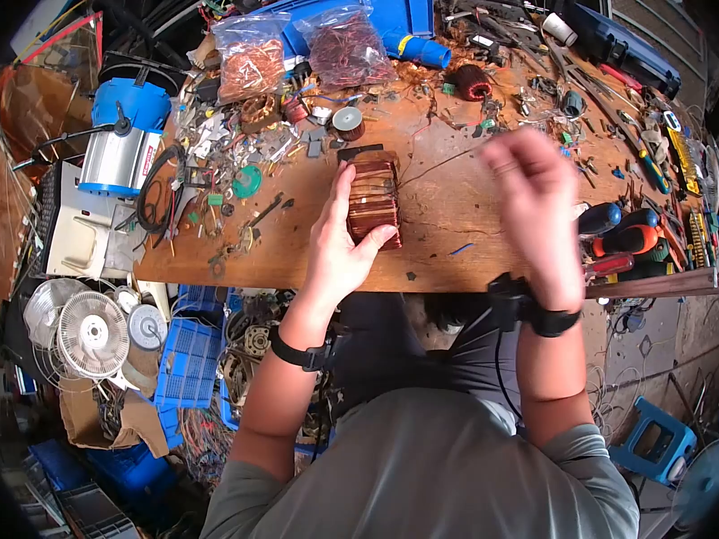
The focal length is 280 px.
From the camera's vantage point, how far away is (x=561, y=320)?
0.663ft

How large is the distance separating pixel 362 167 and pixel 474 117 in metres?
0.267

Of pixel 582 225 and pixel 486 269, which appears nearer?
pixel 582 225

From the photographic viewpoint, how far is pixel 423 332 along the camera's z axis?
1083 mm

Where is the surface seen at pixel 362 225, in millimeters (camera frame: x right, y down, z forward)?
(3, -53, 327)

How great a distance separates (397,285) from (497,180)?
25.7 centimetres

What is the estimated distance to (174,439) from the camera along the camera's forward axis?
112.9 cm

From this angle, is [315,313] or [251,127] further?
[251,127]

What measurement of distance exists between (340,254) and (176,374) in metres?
1.064

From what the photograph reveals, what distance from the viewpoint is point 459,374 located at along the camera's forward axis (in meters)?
0.493

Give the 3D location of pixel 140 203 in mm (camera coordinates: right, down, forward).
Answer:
(-574, -170, 539)

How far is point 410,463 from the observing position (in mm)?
229

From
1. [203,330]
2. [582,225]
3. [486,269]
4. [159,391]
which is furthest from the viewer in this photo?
[203,330]

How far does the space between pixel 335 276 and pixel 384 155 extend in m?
0.166

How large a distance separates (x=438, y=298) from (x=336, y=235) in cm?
79.3

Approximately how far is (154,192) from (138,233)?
0.118 metres

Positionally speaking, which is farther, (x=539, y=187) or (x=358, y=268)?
(x=358, y=268)

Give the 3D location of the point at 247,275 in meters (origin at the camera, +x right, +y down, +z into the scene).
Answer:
(-0.210, 0.011, 0.487)

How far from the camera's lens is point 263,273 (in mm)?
479

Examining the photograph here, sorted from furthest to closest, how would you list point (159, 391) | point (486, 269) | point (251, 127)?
point (159, 391), point (251, 127), point (486, 269)

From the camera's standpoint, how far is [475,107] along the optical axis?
41.6 cm

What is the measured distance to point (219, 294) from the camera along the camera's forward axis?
1.174 metres

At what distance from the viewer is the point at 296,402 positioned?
319 mm
